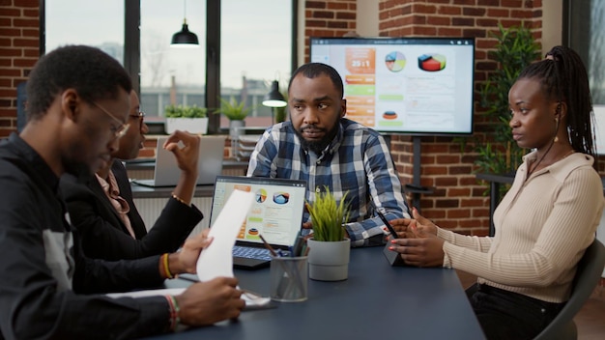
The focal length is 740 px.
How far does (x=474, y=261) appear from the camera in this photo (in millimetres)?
2059

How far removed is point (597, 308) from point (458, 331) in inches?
138

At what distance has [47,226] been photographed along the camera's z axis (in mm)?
1401

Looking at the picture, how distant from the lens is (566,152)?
2148 mm

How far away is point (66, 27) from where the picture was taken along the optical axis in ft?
22.0

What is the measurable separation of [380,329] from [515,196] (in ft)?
2.99

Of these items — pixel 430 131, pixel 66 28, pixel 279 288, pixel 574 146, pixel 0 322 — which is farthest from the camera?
pixel 66 28

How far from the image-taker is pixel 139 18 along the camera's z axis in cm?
687

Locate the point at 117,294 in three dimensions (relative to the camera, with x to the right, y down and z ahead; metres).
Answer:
(-0.42, 0.28, 1.67)

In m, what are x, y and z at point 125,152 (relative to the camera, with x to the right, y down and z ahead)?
(-0.50, -0.05, 2.07)

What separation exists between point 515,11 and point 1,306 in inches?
216

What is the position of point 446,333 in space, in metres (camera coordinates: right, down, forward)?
(0.29, 0.33, 1.48)

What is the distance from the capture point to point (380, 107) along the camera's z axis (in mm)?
5773

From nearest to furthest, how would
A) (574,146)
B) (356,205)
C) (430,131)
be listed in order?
(574,146)
(356,205)
(430,131)

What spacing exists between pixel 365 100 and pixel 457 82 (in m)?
0.72

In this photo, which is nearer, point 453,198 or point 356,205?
point 356,205

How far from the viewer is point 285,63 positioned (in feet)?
24.1

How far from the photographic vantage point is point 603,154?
15.7ft

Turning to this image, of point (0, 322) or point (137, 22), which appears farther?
point (137, 22)

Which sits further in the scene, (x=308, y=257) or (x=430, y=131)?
(x=430, y=131)

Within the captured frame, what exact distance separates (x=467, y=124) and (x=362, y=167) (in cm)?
314

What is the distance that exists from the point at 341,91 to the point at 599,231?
2.67m

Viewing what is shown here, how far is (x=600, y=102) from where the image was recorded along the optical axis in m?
5.32
